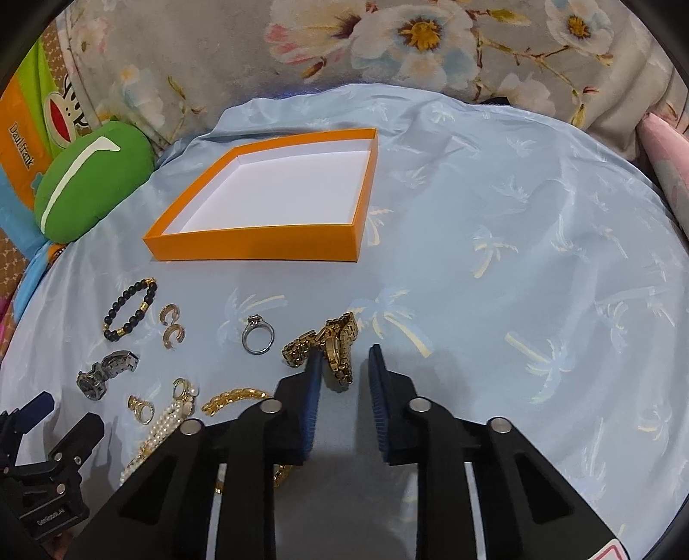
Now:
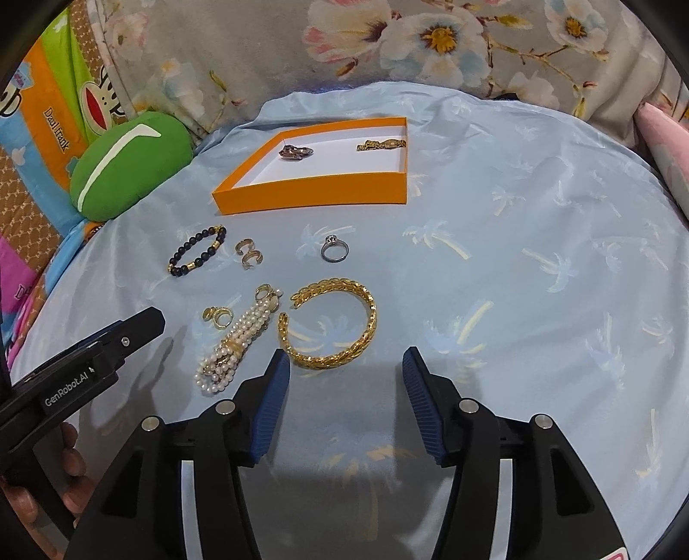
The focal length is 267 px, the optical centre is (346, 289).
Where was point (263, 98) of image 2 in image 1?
[223, 105]
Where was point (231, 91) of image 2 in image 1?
[190, 98]
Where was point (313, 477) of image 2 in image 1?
out of view
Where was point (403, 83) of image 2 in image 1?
[377, 86]
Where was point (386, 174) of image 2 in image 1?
[330, 227]
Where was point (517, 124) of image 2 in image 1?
[508, 136]
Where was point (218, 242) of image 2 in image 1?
[146, 304]
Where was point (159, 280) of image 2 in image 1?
[96, 343]
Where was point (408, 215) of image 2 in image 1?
[358, 279]
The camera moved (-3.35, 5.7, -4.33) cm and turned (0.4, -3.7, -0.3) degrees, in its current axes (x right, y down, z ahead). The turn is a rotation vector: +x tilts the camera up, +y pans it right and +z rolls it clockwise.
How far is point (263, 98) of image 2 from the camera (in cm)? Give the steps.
Match in image 1: (223, 105)
Lens distortion: too large to triangulate
Depth by eye ≈ 45.9 cm
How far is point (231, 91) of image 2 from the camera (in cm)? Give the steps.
Match in image 1: (190, 98)
Lens distortion: too large to triangulate
Depth by eye ≈ 43.6 cm
